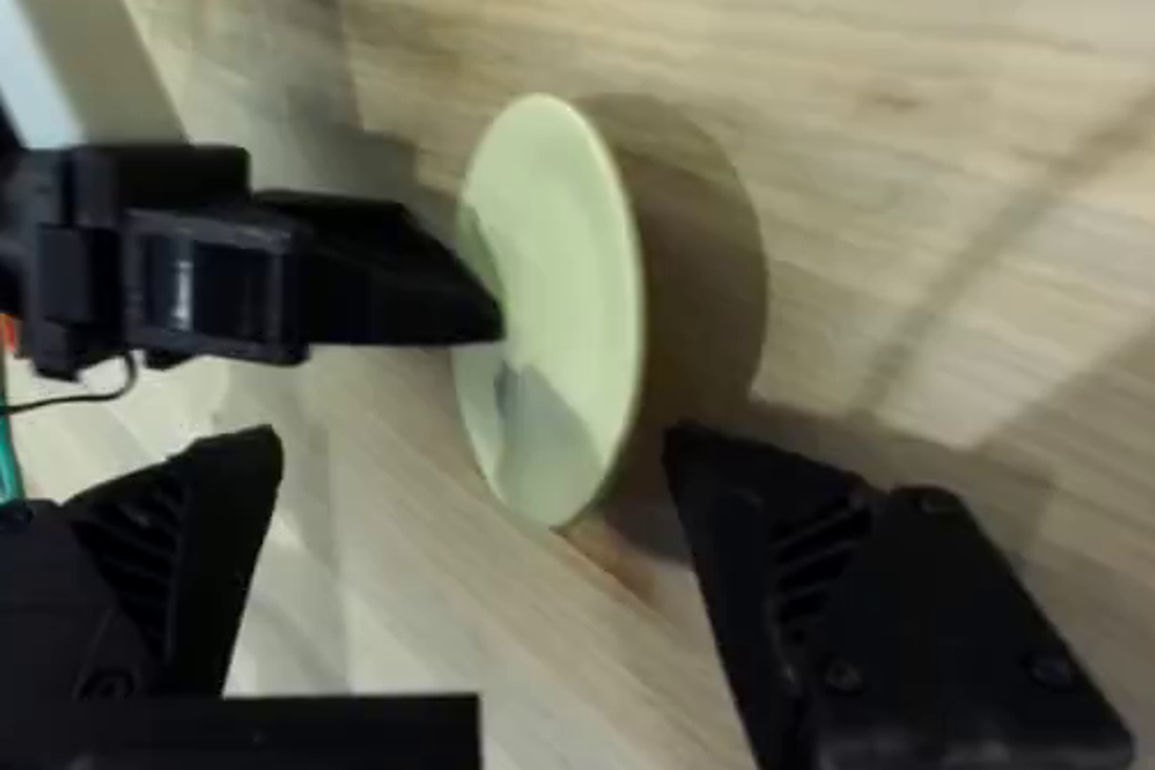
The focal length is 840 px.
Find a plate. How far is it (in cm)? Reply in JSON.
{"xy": [561, 305], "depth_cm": 21.6}
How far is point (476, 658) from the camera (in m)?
0.305
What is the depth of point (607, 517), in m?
0.252
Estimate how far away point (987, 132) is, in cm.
16.8
